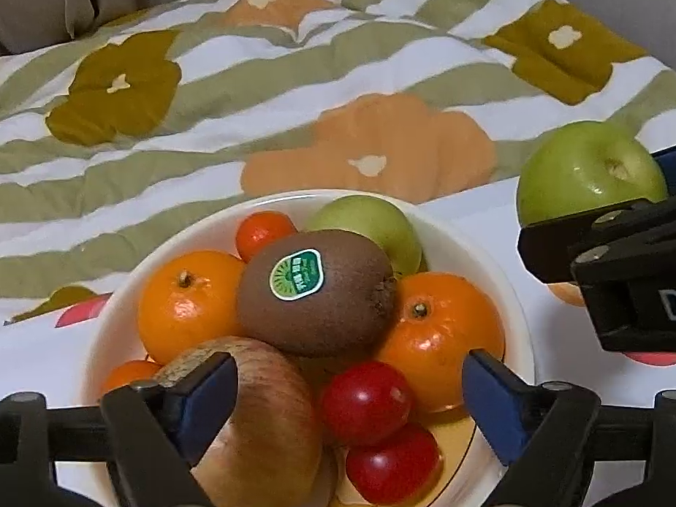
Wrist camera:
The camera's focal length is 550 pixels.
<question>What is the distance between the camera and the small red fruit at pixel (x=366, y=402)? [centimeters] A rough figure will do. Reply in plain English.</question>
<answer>Around 18 centimetres.</answer>
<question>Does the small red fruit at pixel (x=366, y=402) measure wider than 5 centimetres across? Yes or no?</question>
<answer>No.</answer>
